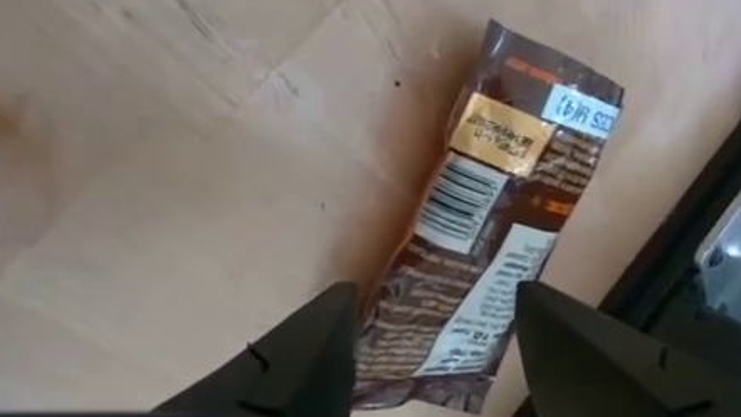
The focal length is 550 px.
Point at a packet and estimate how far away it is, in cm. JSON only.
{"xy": [535, 115], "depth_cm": 14.0}
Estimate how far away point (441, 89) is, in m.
0.147
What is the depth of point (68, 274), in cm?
10.7
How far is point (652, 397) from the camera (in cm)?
6.1
